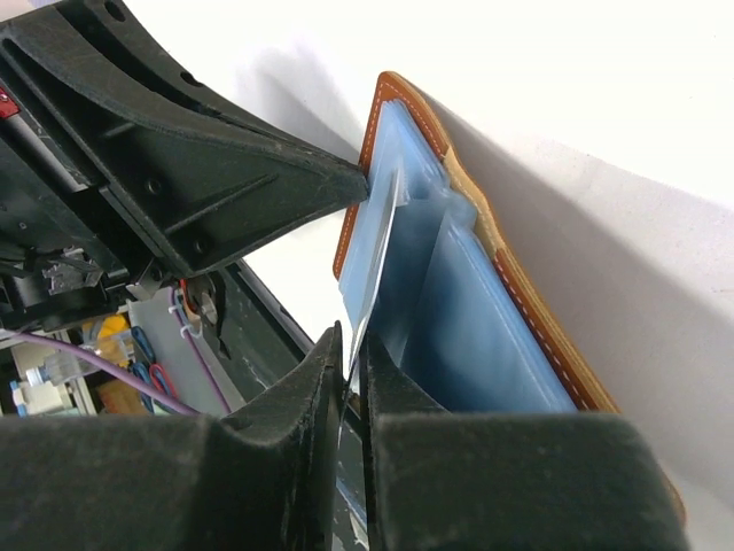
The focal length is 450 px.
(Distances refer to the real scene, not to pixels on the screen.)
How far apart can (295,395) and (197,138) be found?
105 mm

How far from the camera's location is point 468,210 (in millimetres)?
122

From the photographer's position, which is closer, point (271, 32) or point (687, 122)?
point (687, 122)

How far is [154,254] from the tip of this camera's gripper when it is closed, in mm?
89

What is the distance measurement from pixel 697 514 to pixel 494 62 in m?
0.140

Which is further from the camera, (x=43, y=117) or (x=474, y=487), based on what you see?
(x=43, y=117)

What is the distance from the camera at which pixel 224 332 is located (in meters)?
0.410

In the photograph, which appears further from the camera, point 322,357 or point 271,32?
point 271,32

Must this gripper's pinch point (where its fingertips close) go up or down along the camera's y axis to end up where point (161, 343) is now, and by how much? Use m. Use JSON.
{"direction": "down", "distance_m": 0.079}

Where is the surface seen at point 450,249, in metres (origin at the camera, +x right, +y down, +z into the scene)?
(0.022, -0.008, 0.124)

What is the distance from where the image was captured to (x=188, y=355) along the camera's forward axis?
0.549m

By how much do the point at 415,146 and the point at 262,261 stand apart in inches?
7.41

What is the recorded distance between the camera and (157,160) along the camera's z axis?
0.160m

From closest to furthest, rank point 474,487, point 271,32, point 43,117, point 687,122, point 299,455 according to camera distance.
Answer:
point 474,487, point 299,455, point 687,122, point 43,117, point 271,32

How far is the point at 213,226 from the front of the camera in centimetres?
18.2

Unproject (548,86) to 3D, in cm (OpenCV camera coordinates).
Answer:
(4.9, -5.2, 12.1)

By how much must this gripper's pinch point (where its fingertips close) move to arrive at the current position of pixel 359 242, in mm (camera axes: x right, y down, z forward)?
(2, -34, 37)

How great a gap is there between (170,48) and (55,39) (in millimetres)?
212

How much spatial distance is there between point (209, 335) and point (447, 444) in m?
0.447

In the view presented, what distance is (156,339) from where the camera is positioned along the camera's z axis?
68.9 centimetres

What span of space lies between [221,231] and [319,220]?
2.35 inches

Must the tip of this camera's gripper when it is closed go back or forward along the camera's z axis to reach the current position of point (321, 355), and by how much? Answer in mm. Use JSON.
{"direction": "back", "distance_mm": 33}

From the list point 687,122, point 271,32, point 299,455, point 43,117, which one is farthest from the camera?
point 271,32

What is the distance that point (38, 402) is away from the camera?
2098 millimetres

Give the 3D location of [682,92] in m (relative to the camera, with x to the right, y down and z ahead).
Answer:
(0.069, -0.041, 0.099)

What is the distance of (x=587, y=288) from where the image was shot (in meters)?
0.129

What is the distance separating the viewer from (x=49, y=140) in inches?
5.64
